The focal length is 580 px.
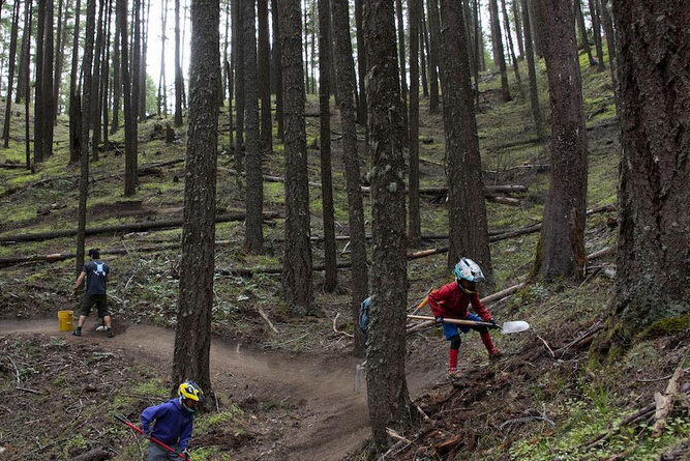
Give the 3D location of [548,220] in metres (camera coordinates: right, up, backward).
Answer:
(3.29, 0.18, -10.00)

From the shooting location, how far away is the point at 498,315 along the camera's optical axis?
1018 cm

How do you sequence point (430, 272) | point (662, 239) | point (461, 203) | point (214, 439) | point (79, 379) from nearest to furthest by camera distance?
point (662, 239) < point (214, 439) < point (79, 379) < point (461, 203) < point (430, 272)

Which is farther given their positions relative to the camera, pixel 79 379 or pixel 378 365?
pixel 79 379

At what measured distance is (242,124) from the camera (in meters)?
23.1

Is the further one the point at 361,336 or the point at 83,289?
the point at 83,289

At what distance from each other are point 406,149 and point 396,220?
21024mm

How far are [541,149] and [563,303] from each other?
18506 mm

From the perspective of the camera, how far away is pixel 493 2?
1393 inches

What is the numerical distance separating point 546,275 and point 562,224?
0.88m

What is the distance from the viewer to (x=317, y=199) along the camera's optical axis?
903 inches

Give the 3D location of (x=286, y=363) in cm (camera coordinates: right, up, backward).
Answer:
(-121, -266, -1182)

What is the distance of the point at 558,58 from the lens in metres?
9.75

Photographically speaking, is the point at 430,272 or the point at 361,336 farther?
the point at 430,272

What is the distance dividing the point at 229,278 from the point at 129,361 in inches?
183

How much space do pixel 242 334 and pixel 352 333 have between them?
2557 mm

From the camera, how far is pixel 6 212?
22.1 metres

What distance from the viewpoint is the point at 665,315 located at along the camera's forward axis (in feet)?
14.8

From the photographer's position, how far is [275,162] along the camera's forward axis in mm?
25456

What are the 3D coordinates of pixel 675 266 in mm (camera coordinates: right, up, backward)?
(2352, -253, -4528)

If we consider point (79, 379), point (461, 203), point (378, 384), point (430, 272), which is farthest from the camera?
point (430, 272)

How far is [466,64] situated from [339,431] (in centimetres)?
789

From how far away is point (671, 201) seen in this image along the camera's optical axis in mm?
4525
